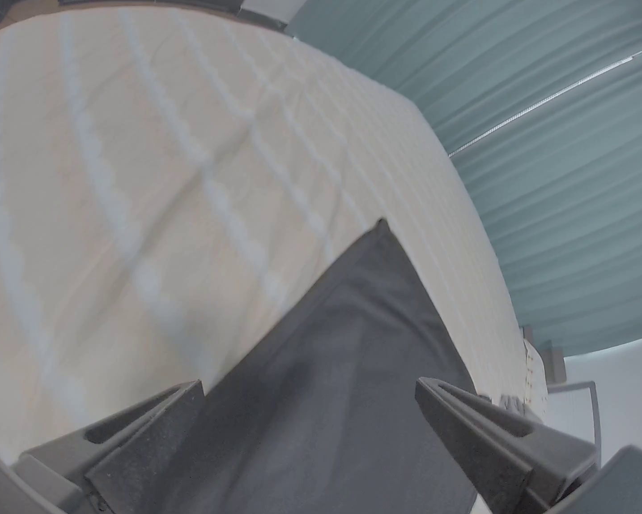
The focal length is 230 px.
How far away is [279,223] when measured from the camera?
20.4cm

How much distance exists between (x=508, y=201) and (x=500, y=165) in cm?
21.5

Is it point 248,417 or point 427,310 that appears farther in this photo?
point 427,310

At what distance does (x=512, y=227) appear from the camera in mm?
1200

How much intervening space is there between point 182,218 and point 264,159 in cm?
10.8

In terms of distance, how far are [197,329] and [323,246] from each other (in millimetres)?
137

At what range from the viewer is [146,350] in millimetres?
108

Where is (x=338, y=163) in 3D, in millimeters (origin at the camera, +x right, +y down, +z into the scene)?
(24, -126, 305)

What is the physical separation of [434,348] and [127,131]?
16.80 inches

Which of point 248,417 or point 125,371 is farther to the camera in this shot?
point 248,417

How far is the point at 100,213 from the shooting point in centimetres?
11.0

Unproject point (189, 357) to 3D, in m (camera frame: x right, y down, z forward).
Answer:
(-0.081, 0.061, 0.123)

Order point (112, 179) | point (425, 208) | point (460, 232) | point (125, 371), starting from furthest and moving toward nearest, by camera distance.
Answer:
1. point (460, 232)
2. point (425, 208)
3. point (112, 179)
4. point (125, 371)

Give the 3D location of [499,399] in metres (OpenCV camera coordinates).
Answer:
(0.521, 0.397, 0.501)

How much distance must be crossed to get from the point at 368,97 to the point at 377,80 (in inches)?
43.69

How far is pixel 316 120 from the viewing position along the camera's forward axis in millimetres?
316

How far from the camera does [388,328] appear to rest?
0.245 meters

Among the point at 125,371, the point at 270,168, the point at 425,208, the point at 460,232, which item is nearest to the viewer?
the point at 125,371

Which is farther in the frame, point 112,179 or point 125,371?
point 112,179

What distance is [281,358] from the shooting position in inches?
6.20

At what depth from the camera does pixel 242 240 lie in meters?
0.175

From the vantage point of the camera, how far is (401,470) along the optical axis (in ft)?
0.627

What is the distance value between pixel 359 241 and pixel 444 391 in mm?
204
